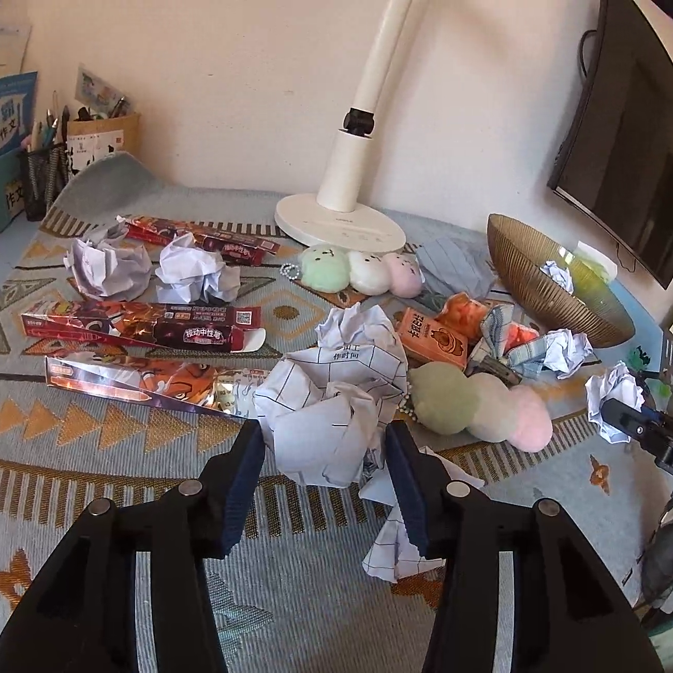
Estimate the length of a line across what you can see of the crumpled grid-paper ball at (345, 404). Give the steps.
Real size: about 5.2 cm
Endpoints: (294, 352), (382, 442)
Apparent size = sqrt((382 - 294)^2 + (442 - 352)^2) = 126 px
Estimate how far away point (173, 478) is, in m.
0.130
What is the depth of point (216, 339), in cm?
18.7
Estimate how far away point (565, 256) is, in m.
0.417
